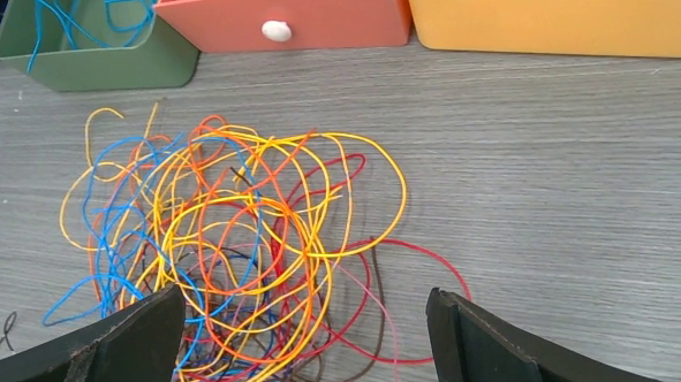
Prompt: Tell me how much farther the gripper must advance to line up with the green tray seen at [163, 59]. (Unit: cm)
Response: 26.4 centimeters.

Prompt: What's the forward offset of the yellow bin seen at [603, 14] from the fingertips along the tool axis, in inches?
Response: 6.8 inches.

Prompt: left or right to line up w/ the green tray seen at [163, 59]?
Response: Left.

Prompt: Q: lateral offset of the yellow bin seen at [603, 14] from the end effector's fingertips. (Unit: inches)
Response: 6.3 inches right.

